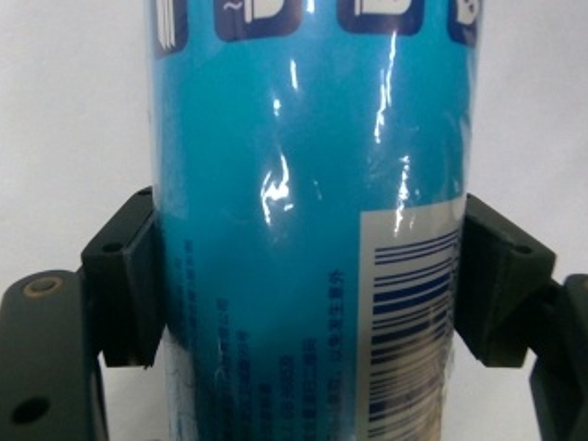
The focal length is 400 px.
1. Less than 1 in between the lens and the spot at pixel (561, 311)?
No
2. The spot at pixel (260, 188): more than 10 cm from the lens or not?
No
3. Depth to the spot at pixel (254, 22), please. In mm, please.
60
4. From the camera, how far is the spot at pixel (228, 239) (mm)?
67
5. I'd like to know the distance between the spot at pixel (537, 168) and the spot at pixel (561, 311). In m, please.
0.121
